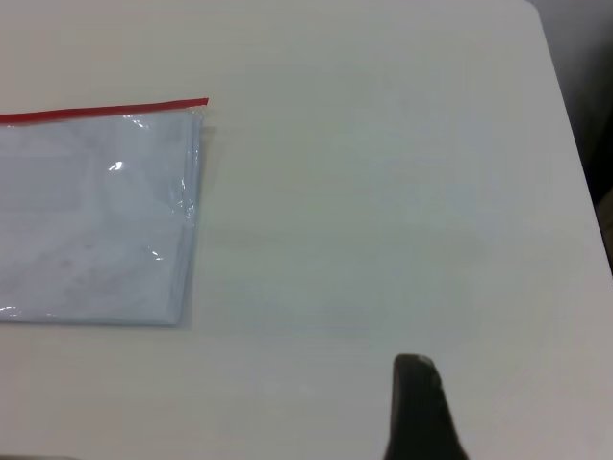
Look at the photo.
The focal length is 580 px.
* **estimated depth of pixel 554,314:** 509 mm
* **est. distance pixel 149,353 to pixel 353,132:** 298 mm
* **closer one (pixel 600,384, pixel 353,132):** pixel 600,384
